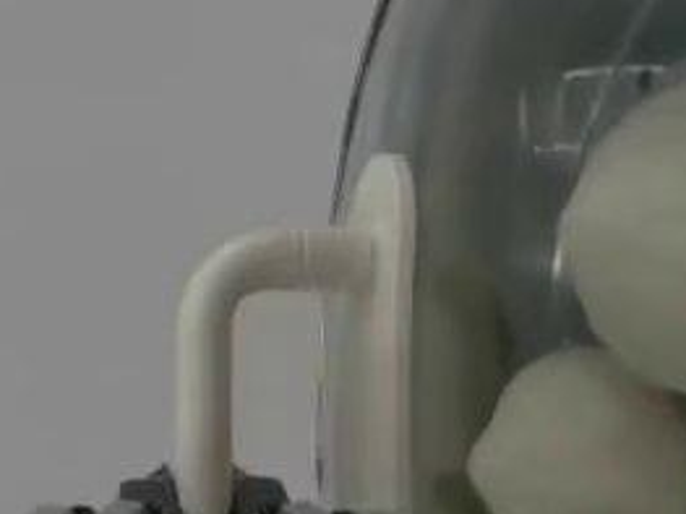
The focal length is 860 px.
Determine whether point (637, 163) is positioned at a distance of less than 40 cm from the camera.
Yes
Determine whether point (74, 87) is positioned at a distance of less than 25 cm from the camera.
No
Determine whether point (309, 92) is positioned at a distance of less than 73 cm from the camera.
Yes
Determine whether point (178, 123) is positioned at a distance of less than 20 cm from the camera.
No
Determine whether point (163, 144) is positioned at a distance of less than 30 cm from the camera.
No
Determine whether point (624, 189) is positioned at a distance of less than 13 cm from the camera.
No
